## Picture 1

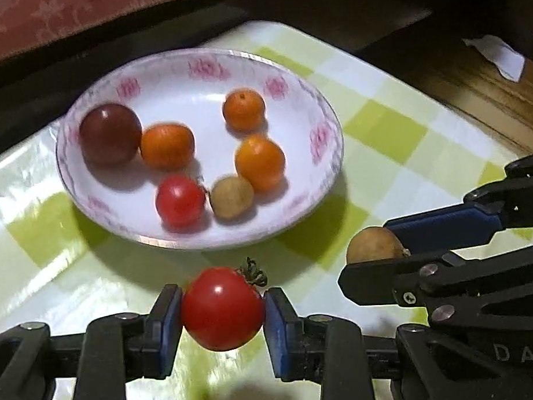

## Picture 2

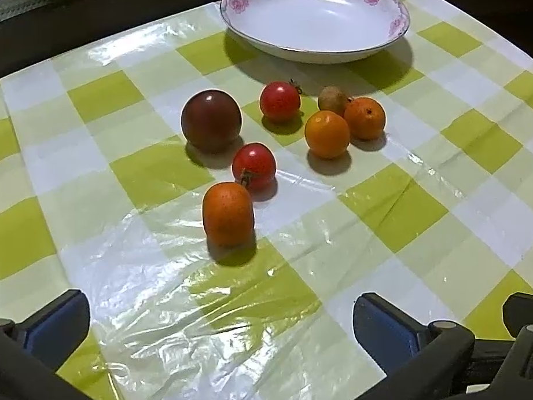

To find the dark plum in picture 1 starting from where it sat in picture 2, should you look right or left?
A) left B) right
A)
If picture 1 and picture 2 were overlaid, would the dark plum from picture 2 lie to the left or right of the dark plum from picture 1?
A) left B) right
B)
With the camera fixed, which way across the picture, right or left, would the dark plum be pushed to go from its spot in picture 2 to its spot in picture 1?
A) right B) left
B)
